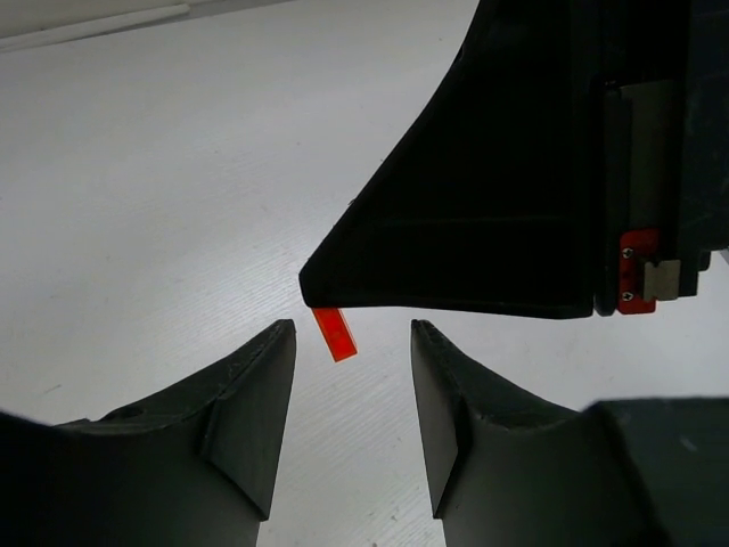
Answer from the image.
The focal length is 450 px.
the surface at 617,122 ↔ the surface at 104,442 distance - 9.9 cm
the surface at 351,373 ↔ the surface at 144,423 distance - 30.6 cm
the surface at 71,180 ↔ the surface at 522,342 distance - 41.4 cm
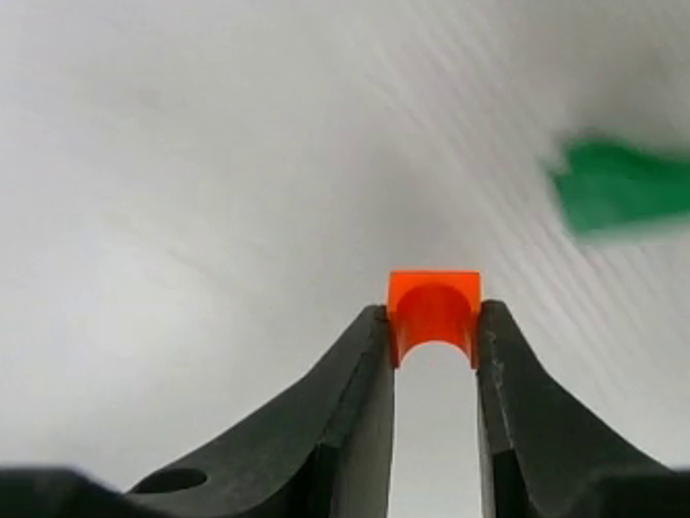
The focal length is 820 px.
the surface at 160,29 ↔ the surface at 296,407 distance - 14.1 cm
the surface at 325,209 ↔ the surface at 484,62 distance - 6.2 cm
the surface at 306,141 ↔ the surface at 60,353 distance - 14.1 cm
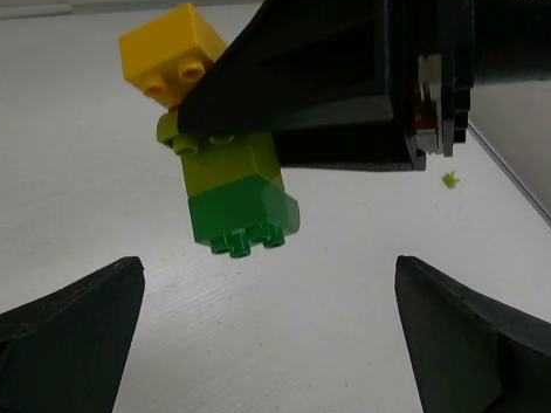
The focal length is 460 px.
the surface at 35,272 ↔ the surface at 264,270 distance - 18.3 cm
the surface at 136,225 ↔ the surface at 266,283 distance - 12.2 cm
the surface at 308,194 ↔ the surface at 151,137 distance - 16.8 cm
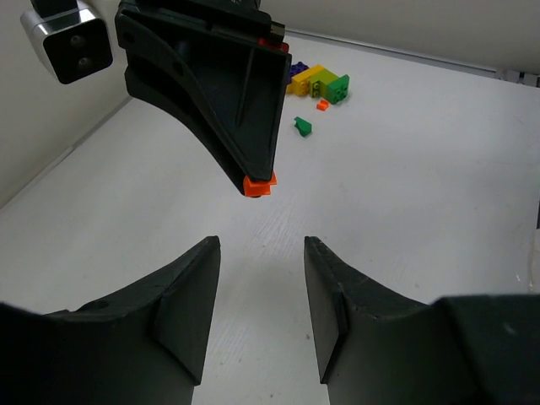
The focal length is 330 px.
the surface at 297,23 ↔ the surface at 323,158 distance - 44.3 cm
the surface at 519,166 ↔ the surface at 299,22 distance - 56.3 cm
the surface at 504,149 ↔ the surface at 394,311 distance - 55.9 cm
